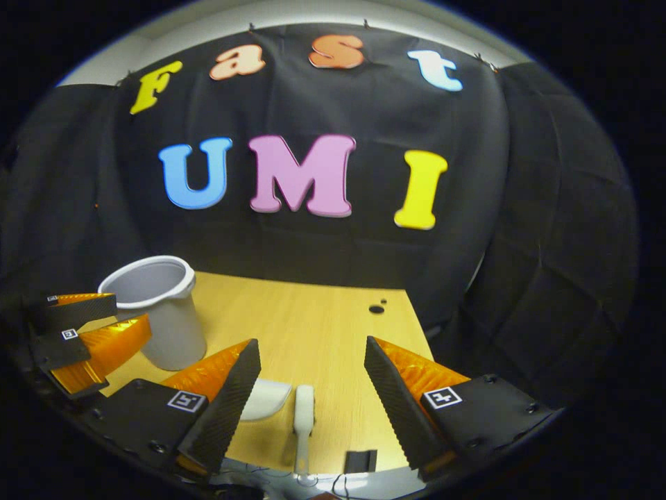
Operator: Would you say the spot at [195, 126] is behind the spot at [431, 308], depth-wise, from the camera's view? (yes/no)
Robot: no
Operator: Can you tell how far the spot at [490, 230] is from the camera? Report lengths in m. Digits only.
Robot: 0.764
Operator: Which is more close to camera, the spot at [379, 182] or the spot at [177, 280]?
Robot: spot at [177, 280]
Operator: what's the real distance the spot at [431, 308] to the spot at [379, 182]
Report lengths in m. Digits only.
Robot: 0.713
